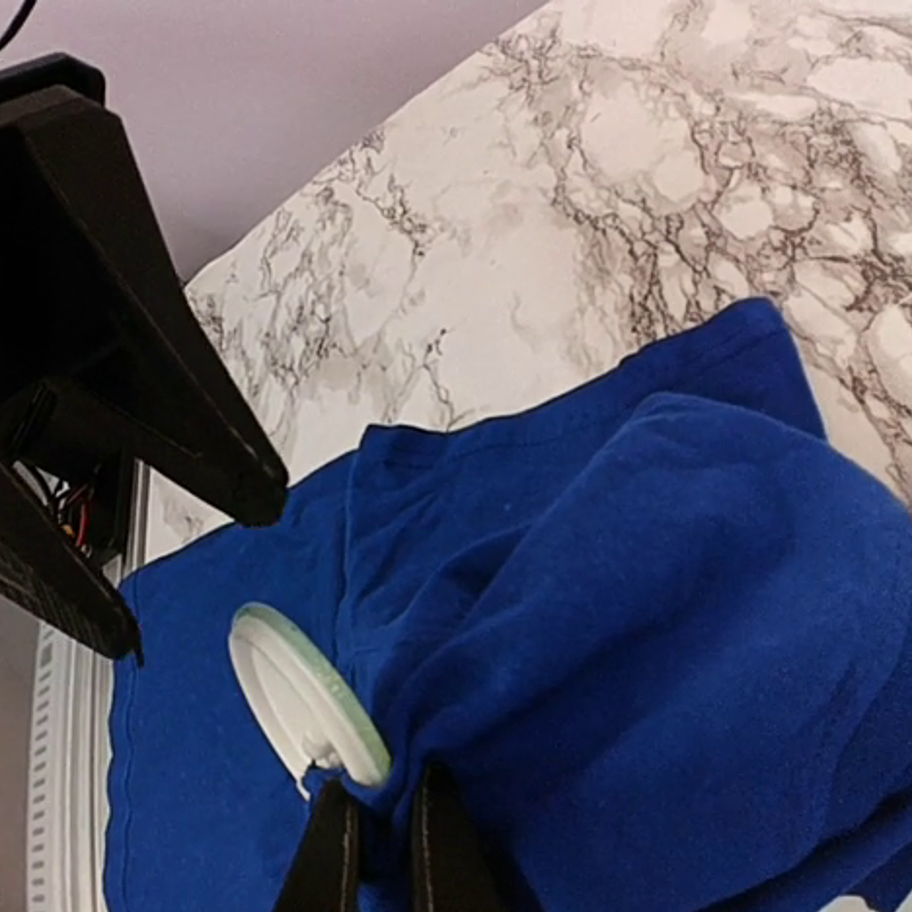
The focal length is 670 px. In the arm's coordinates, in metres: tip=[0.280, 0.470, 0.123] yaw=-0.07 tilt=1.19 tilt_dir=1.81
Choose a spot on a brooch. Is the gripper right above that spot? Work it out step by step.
Brooch: at (306, 692)
Going straight down, the gripper lands at: (605, 823)
Error right in the image ≈ 0.001 m
Error up in the image ≈ 0.015 m
Image right, in the arm's axes = (cos(yaw), sin(yaw)) = (cos(-0.07), sin(-0.07)) = (0.998, -0.070)
Image up, in the arm's axes = (-sin(yaw), cos(yaw)) = (0.070, 0.998)
Move = error right × image right + error up × image up = 0.001 × (0.998, -0.070) + 0.015 × (0.070, 0.998) = (0.002, 0.015) m
Goal = tip + move = (0.280, 0.470) + (0.002, 0.015) = (0.282, 0.485) m
Length of the move = √(0.002² + 0.015²) = 0.015 m
Lined up (within 0.02 m)? 0.015 < 0.02, so yes
